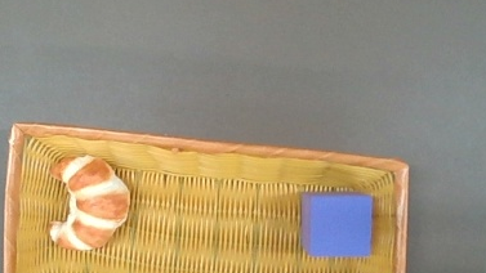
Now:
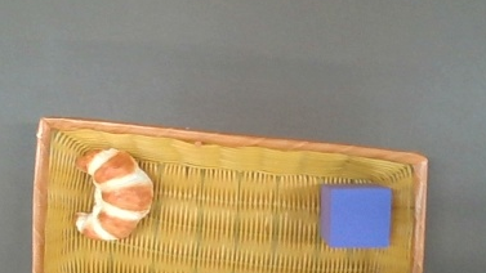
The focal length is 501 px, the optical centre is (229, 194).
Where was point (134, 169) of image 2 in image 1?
[110, 176]
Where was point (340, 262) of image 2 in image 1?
[322, 271]
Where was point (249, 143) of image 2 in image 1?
[227, 150]
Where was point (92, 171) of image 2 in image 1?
[66, 179]
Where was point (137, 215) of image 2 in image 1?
[112, 224]
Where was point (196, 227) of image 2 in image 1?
[174, 236]
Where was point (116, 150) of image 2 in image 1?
[91, 157]
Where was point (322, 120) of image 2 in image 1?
[303, 127]
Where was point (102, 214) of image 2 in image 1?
[77, 223]
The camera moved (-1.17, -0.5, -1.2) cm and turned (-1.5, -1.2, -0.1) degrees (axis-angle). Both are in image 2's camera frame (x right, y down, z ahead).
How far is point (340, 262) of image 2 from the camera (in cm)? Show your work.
In image 1: (322, 271)
Lens distortion: small
With the camera's turn undone = (322, 271) rotated by (1.5, 1.2, 0.1) degrees = (332, 258)
Parallax in x = 332 - 340 = -8 px, too small to triangulate
Depth by eye ≈ 56.9 cm
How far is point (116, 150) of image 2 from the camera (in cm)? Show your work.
In image 1: (91, 157)
Lens distortion: small
With the camera's turn undone = (91, 157) rotated by (1.5, 1.2, 0.1) degrees = (102, 144)
Parallax in x = 102 - 116 = -14 px
Pixels from centre = 102 - 229 = -127 px
Depth = (focal length × move right - pixels from centre × move ahead) / parallax = (501 × (-1.17) - (-127) × (-1.2)) / (-14) = (-586.17 - 152.4) / (-14) = -738.57 / (-14) = 52.8 cm
